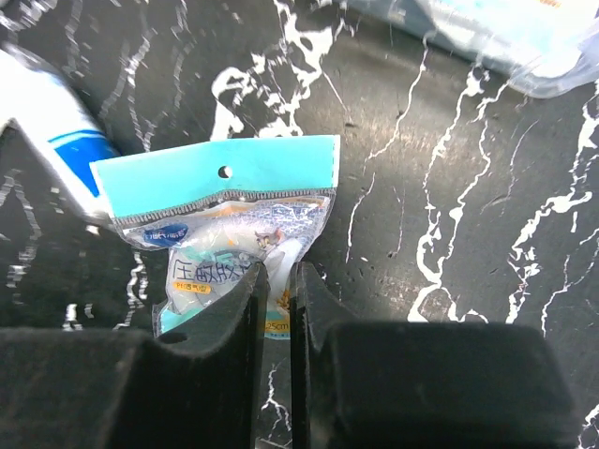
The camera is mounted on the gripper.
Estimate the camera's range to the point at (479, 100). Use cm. That's 19.8 cm.
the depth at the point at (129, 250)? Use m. I'd estimate 0.229 m.
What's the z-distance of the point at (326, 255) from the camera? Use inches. Depth: 8.5 in.
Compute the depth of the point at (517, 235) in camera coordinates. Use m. Roughly 0.204 m from the viewpoint.
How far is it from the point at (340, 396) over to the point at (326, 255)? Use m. Looks like 0.183 m.
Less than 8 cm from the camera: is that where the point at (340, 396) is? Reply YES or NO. YES.
